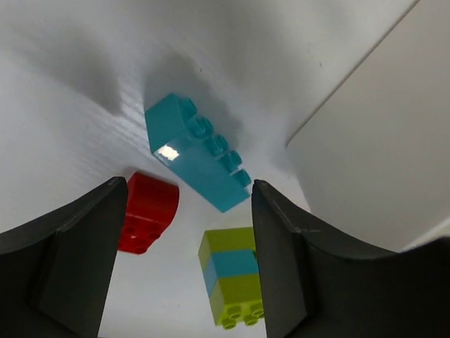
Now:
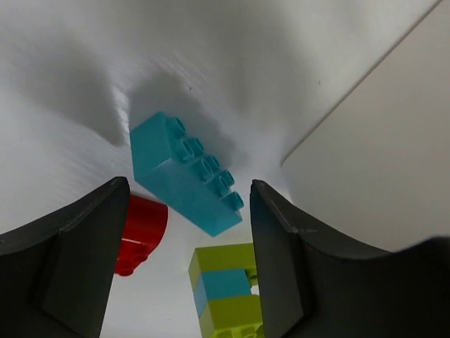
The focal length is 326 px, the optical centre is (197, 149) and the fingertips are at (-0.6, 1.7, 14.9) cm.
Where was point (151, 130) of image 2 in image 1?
[165, 109]
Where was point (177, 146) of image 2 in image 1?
[190, 122]
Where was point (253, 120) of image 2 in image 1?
[258, 103]
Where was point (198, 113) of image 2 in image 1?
[207, 94]
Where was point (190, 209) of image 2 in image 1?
[202, 183]
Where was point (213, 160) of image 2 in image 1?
[222, 139]
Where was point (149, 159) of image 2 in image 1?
[163, 136]
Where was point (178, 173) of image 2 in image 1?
[190, 146]
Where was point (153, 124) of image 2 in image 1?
[167, 104]
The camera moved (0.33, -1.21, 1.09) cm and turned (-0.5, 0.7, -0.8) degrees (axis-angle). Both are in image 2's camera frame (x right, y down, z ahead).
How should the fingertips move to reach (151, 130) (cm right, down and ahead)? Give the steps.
In image 1: (165, 109)
Lens distortion: small
With the camera's turn undone = (165, 109) rotated by (0.5, -0.7, 0.8) degrees = (162, 106)
Shift in y = 106 - 130 = -24 px
Pixels from centre = 106 - 149 = -43 px
Depth = (focal length · move down - pixels from centre · move ahead) / shift = (326 · (-1.21) - (-43) · 1.09) / (-24) = (-394.46 - (-46.87)) / (-24) = -347.59 / (-24) = 14.5 cm
Right of the camera = (x - centre x) · depth / focal length = (151 - 197) · 14.5 / 326 = -2.0 cm
Down from the camera = (y - centre y) · depth / focal length = (130 - 149) · 14.5 / 326 = -0.8 cm
From the fingertips = (right, down, depth) - fingertips = (-2.0, -0.8, 14.5) - (-0.6, 1.7, 14.9) = (-1.4, -2.5, -0.4) cm
Between the fingers? no
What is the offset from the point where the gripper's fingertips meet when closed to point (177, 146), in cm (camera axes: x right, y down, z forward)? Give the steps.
In image 1: (190, 122)
Lens distortion: small
With the camera's turn undone = (190, 122) rotated by (0.5, -0.7, 0.8) degrees = (186, 119)
Shift in y = 119 - 146 = -27 px
Pixels from centre = 119 - 149 = -30 px
Depth = (focal length · move down - pixels from centre · move ahead) / shift = (326 · (-1.21) - (-30) · 1.09) / (-27) = (-394.46 - (-32.7)) / (-27) = -361.76 / (-27) = 13.4 cm
Right of the camera = (x - centre x) · depth / focal length = (177 - 197) · 13.4 / 326 = -0.8 cm
Down from the camera = (y - centre y) · depth / focal length = (146 - 149) · 13.4 / 326 = -0.1 cm
From the fingertips = (right, down, depth) - fingertips = (-0.8, -0.1, 13.4) - (-0.6, 1.7, 14.9) = (-0.2, -1.8, -1.5) cm
Between the fingers? no
